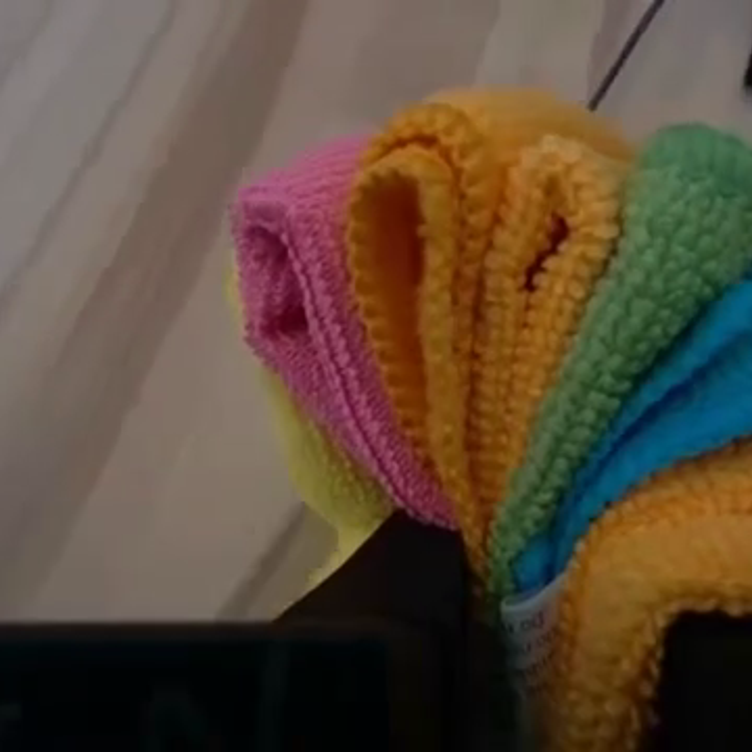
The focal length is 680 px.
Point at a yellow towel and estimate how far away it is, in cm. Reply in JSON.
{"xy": [435, 197], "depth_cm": 7.8}
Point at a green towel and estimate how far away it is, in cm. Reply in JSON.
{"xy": [652, 274], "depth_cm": 7.2}
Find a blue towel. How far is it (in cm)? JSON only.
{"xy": [736, 383], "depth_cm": 7.5}
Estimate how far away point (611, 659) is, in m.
0.068
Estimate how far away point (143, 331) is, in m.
0.216
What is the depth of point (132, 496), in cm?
20.0
